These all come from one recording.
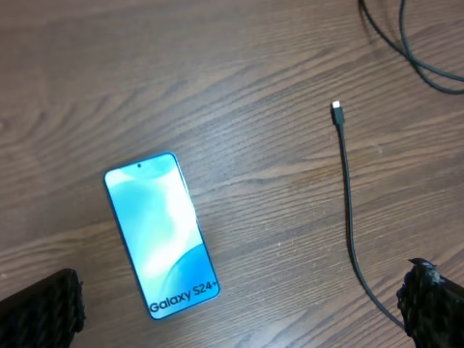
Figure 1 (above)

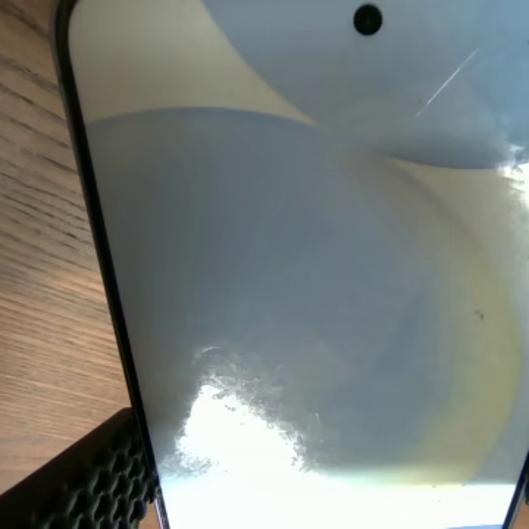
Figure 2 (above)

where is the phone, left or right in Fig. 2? Right.
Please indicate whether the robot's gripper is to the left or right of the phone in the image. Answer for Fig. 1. Right.
